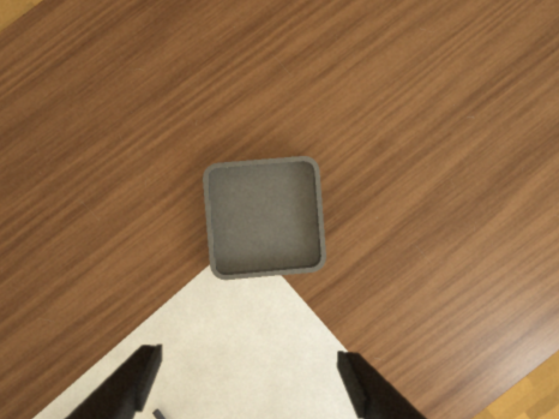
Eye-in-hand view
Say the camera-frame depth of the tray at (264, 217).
around 0.470 m

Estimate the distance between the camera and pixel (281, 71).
around 0.464 m

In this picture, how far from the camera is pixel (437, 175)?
around 0.487 m

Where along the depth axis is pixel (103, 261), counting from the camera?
around 0.463 m

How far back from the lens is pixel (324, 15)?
around 0.464 m

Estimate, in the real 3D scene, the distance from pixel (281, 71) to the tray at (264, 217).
around 0.141 m

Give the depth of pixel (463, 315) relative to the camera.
around 0.501 m

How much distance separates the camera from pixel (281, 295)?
around 0.481 m

